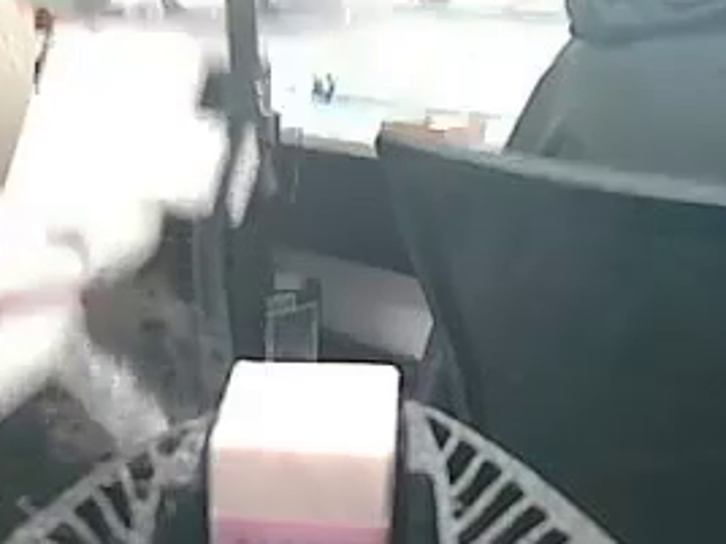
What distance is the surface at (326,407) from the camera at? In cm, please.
12.5
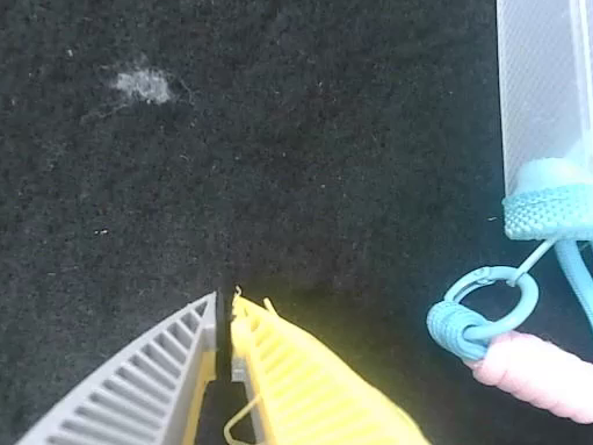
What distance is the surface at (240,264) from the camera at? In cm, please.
14.4
